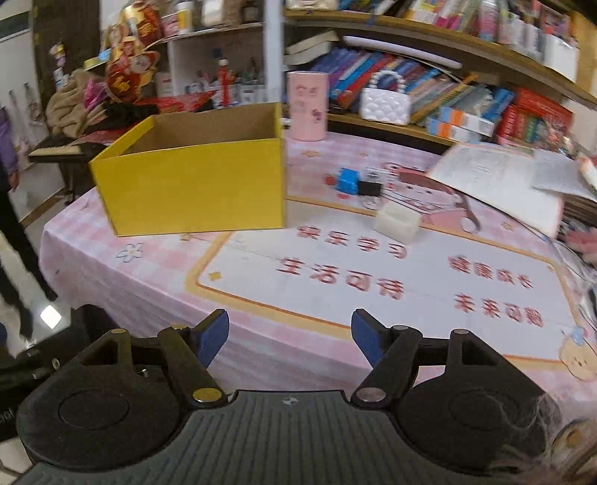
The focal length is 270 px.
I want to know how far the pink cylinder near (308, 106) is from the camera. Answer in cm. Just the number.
56.9

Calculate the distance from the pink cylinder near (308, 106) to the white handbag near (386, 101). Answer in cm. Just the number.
21.7

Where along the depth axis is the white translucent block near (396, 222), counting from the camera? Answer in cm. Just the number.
33.2

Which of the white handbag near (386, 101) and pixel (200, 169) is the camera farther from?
white handbag near (386, 101)

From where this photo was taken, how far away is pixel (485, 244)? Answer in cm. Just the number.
33.9

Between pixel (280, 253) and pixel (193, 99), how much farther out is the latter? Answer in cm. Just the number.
42.0

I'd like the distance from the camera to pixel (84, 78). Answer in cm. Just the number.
83.8

